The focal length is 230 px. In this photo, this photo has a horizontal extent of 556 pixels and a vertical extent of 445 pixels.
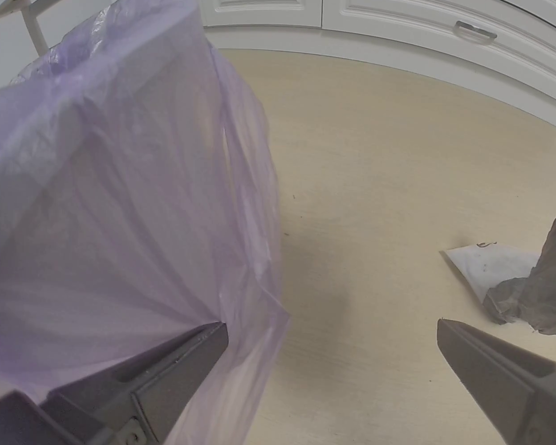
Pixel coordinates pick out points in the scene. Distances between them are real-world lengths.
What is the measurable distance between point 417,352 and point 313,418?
12.3 centimetres

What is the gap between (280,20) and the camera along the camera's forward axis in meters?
0.533

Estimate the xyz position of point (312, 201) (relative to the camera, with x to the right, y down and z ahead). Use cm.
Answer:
(4.6, -2.9, 30.9)

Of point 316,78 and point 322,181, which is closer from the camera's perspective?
point 322,181

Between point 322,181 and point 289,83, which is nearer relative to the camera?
point 322,181

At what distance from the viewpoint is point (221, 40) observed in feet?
2.191

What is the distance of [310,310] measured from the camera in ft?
0.776

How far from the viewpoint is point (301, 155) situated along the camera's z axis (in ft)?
1.176

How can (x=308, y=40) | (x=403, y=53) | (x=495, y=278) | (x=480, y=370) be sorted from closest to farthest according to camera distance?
(x=480, y=370) < (x=495, y=278) < (x=403, y=53) < (x=308, y=40)

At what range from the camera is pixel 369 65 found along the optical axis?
1.743 feet

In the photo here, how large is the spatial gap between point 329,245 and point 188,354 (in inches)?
8.66

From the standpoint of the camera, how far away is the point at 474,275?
192 mm

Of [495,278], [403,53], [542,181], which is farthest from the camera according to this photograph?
[403,53]

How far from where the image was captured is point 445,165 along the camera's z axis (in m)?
0.310

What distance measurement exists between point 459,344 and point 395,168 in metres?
0.308

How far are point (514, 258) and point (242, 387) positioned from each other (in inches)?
12.09

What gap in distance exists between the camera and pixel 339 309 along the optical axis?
0.231 meters

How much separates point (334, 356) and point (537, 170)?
527 mm

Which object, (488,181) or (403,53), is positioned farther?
(403,53)

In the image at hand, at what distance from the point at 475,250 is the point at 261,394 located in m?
0.276

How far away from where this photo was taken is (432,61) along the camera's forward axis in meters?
0.444

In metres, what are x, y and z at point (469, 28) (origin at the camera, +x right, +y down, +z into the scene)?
(0.431, -0.470, 0.314)

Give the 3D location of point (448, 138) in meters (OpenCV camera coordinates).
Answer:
(0.320, -0.162, 0.344)
